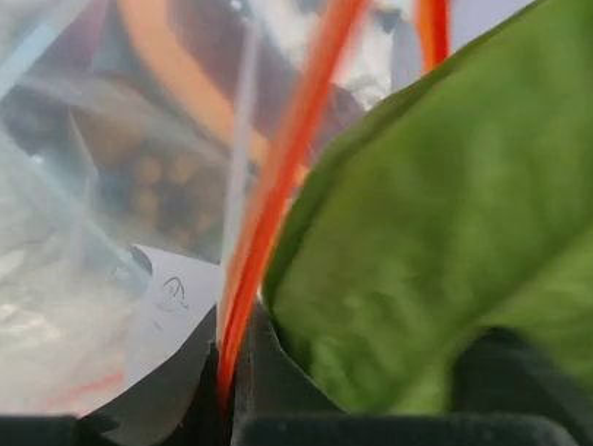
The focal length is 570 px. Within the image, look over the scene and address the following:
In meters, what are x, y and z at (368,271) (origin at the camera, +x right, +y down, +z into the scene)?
(0.015, 0.010, 0.122)

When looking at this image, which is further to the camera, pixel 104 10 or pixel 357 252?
pixel 104 10

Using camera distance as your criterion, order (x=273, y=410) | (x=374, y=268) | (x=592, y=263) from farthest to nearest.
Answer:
(x=374, y=268) > (x=592, y=263) > (x=273, y=410)

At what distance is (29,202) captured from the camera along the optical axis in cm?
38.7

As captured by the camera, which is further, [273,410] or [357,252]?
[357,252]

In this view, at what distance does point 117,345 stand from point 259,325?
37.4 cm

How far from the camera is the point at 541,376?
0.112 m

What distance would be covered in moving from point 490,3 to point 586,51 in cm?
71.0

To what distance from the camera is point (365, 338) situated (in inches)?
4.91

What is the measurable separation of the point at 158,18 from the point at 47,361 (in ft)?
0.857

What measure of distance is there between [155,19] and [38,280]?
0.202m

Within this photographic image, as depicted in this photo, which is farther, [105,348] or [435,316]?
[105,348]

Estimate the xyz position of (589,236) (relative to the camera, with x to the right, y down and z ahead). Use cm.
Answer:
(4.9, 0.2, 9.8)

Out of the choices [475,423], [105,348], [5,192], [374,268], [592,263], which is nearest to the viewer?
[475,423]

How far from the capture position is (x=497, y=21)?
2.368 feet

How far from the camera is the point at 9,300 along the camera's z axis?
15.05 inches

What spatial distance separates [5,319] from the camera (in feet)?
1.249

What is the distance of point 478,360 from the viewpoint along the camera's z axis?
0.116m

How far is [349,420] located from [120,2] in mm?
406

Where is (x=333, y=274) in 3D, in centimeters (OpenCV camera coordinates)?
(0.8, 1.1, 12.7)

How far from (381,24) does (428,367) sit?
2.114 feet

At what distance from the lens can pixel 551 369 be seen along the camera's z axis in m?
0.113

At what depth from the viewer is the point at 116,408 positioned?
3.06 inches
